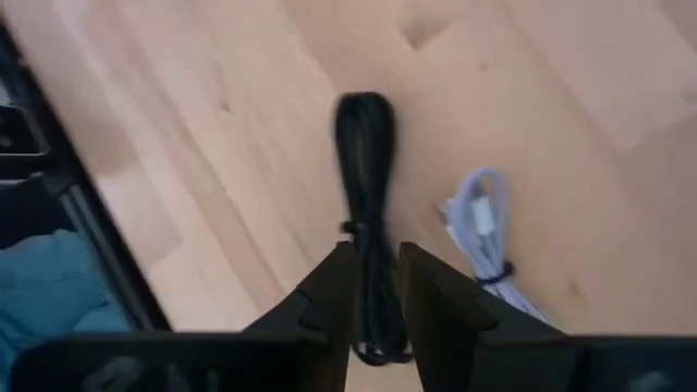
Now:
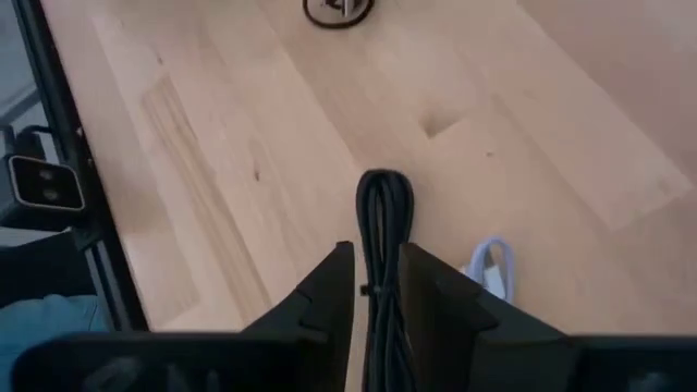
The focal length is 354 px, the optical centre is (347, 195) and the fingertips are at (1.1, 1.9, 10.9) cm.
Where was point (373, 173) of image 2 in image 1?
[349, 98]
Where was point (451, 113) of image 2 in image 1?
[440, 19]
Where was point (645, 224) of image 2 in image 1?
[658, 143]
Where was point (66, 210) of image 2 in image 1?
[27, 157]
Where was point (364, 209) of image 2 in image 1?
[339, 137]
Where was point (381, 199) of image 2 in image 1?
[360, 126]
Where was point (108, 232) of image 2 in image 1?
[80, 177]
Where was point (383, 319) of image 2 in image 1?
[366, 254]
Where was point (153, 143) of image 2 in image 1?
[105, 72]
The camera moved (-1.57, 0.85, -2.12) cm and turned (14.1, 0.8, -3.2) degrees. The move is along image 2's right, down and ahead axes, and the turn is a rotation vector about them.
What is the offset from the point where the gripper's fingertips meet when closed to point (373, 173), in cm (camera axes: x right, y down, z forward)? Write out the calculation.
Same point in image 1: (349, 98)
Lens distortion: small
With the camera's turn undone = (349, 98) rotated by (-14.1, -0.8, 3.2) degrees = (347, 188)
Disparity in x = 347 − 373 = -26 px
Pixels from centre = 347 − 347 = 0 px
Depth = (focal length × move right − pixels from centre × move ahead) ÷ disparity = (354 × (-1.57) − 0 × (-2.12)) ÷ (-26) = (-555.78 − 0) ÷ (-26) = -555.78 ÷ (-26) = 21.4 cm
Right of the camera = (x − centre x) × depth ÷ focal length = (373 − 347) × 21.4 ÷ 354 = 1.6 cm
Down from the camera = (y − centre y) × depth ÷ focal length = (173 − 195) × 21.4 ÷ 354 = -1.3 cm
Offset = (right, down, depth) − fingertips = (1.6, -1.3, 21.4) − (1.1, 1.9, 10.9) = (0.5, -3.2, 10.5) cm
Between the fingers? no
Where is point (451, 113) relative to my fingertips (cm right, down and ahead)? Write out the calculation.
Same point in image 1: (440, 19)
Lens distortion: small
With the camera's turn undone = (440, 19) rotated by (-14.1, -0.8, 3.2) degrees = (434, 123)
Disparity in x = 434 − 451 = -17 px
Pixels from centre = 434 − 347 = 87 px
Depth = (focal length × move right − pixels from centre × move ahead) ÷ disparity = (354 × (-1.57) − 87 × (-2.12)) ÷ (-17) = (-555.78 − (-184.44)) ÷ (-17) = -371.34 ÷ (-17) = 21.8 cm
Right of the camera = (x − centre x) × depth ÷ focal length = (451 − 347) × 21.8 ÷ 354 = 6.4 cm
Down from the camera = (y − centre y) × depth ÷ focal length = (113 − 195) × 21.8 ÷ 354 = -5.0 cm
Offset = (right, down, depth) − fingertips = (6.4, -5.0, 21.8) − (1.1, 1.9, 10.9) = (5.3, -6.9, 10.9) cm
Between the fingers? no
